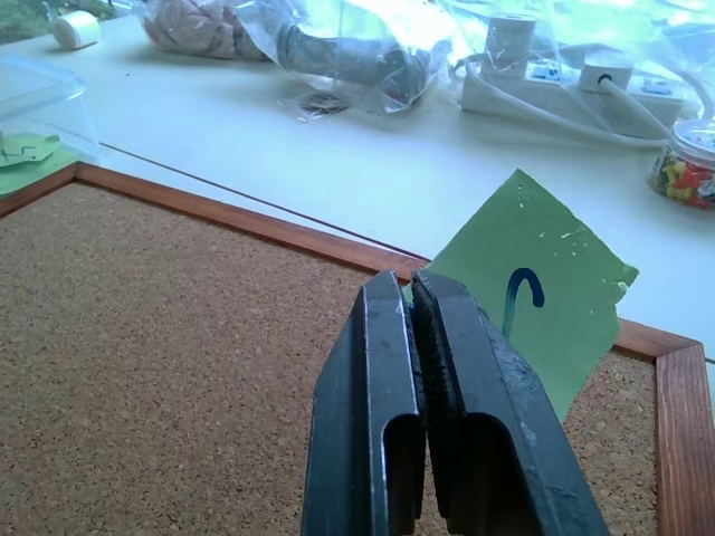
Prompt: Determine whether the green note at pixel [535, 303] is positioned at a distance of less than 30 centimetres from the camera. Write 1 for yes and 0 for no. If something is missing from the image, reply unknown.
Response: 1

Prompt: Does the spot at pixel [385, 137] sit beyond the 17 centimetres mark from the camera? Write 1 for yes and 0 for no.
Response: 1

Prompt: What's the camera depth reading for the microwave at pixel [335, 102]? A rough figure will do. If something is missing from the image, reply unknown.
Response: unknown

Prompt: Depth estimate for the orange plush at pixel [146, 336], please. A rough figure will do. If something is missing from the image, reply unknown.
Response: unknown

